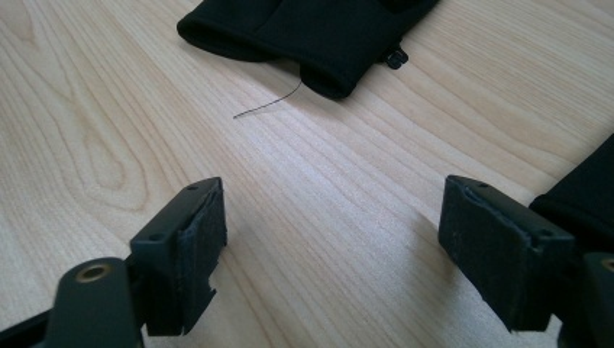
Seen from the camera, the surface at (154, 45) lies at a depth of 152 mm.
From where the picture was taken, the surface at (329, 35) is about 132 mm away.
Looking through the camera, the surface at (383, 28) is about 138 mm away.
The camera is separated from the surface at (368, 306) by 94 mm.
